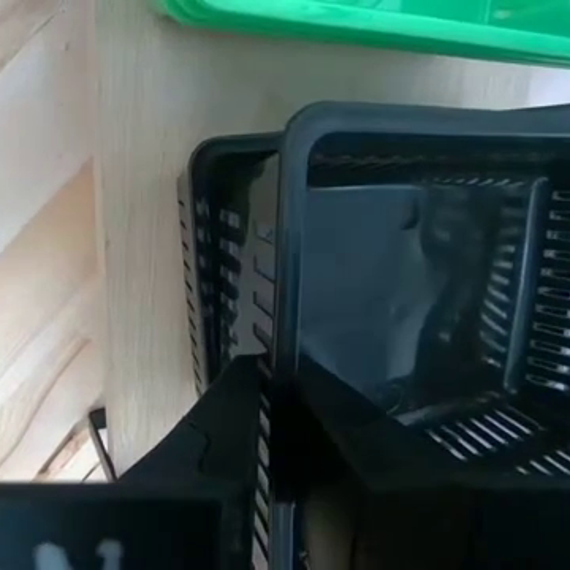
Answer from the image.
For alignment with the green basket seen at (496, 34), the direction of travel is right.
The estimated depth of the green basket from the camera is 0.136 m.
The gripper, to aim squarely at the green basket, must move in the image up.
